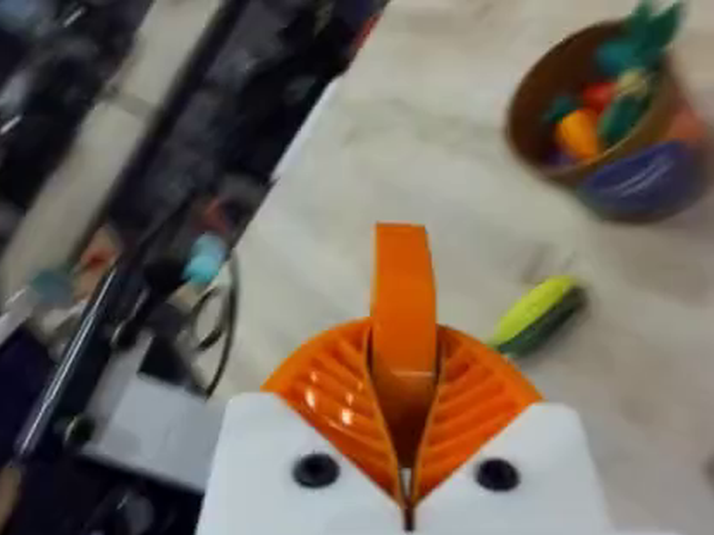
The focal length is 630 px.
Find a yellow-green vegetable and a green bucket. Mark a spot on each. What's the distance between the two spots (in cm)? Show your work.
Yellow-green vegetable: at (539, 313), depth ≈ 50.8 cm
Green bucket: at (616, 119), depth ≈ 44.6 cm
Gap in the image plane ≈ 14.5 cm
Depth gap = 50.8 − 44.6 = 6.2 cm
Total distance = √(gap in the image plane² + depth gap²) = √(14.5² + 6.2²) = 15.8 cm
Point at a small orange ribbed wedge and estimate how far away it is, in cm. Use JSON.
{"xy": [405, 274], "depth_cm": 18.5}
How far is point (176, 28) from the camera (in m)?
2.157
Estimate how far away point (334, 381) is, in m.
0.169
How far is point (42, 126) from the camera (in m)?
3.075
